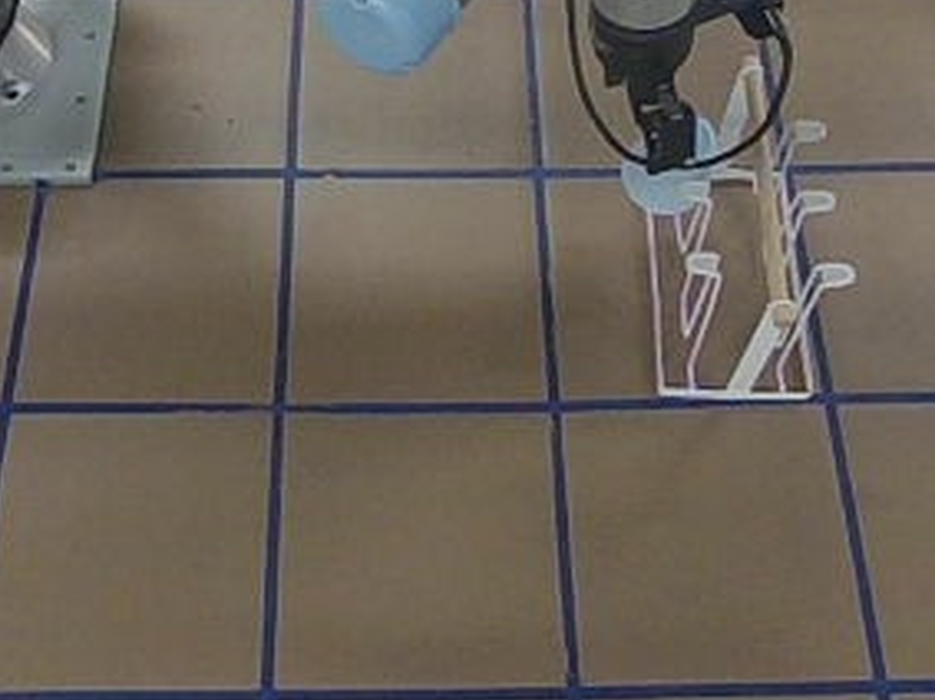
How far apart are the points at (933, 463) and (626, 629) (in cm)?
30.1
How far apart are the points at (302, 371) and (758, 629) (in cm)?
43.2
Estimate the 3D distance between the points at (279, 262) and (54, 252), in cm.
21.0
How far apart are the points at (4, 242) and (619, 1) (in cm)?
63.3
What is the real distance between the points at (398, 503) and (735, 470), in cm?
28.5
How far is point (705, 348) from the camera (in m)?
1.078
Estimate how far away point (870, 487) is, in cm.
101.9
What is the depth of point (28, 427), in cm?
105.4
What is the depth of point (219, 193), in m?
1.165
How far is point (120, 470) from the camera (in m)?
1.033
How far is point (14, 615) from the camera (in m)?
0.974
